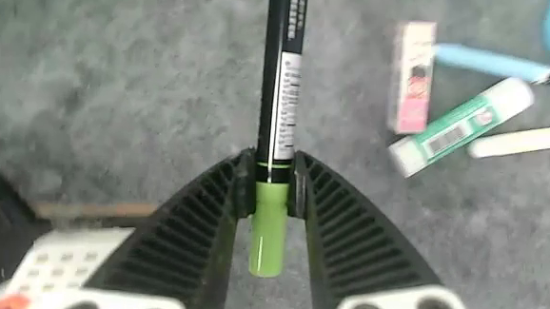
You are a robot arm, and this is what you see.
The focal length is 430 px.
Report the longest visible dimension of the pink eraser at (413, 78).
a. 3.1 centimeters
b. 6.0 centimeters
b
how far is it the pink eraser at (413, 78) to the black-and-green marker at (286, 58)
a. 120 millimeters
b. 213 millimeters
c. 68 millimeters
a
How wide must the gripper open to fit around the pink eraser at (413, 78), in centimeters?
2.0 centimeters
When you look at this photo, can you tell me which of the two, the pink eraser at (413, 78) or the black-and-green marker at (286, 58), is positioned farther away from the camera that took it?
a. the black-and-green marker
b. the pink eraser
b
